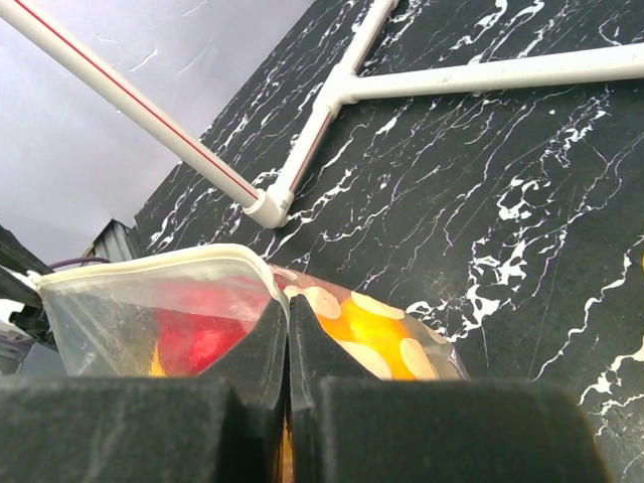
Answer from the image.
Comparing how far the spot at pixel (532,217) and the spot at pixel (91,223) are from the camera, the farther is the spot at pixel (91,223).
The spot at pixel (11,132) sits twenty-six inches from the camera.
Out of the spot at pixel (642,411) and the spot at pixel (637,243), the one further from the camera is the spot at pixel (637,243).
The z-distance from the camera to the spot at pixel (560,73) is fifteen inches.
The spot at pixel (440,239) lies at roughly fifteen inches from the camera.
